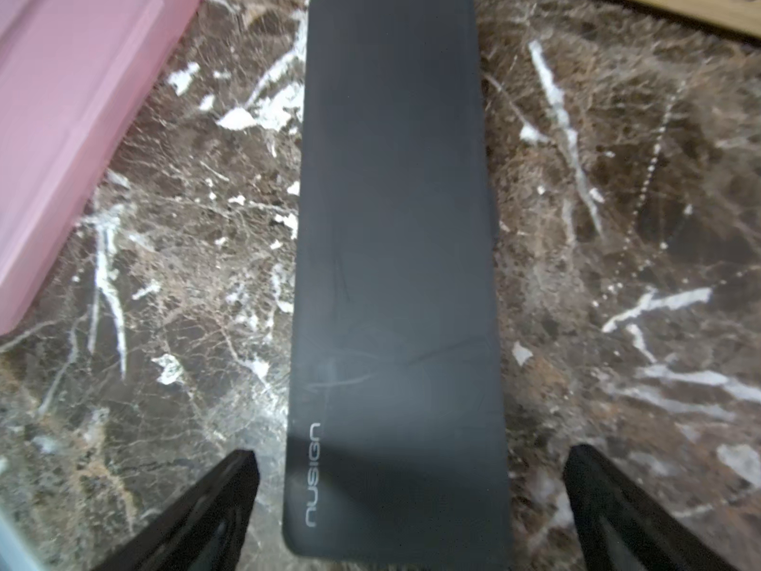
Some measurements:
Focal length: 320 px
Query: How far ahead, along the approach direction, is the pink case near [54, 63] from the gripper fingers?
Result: 13.1 cm
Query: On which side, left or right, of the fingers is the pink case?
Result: Left
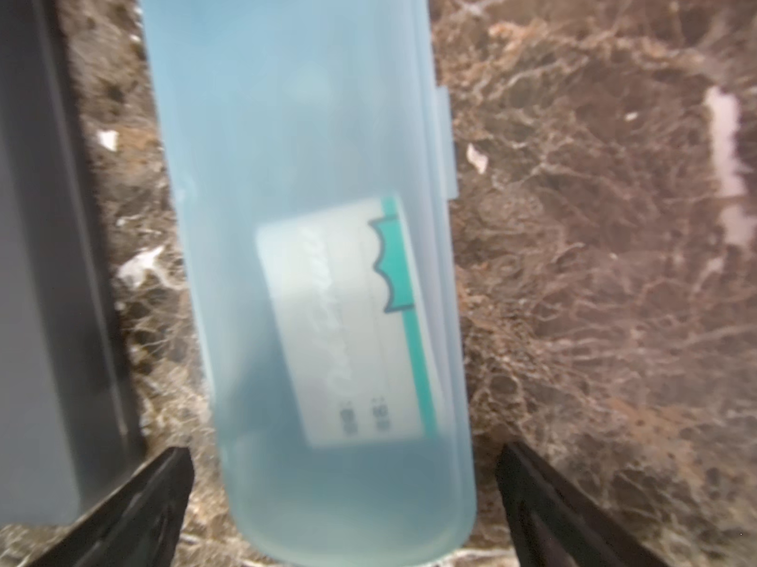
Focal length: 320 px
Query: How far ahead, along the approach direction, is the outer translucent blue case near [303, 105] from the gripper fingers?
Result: 4.8 cm
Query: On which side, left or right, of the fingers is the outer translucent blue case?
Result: Left
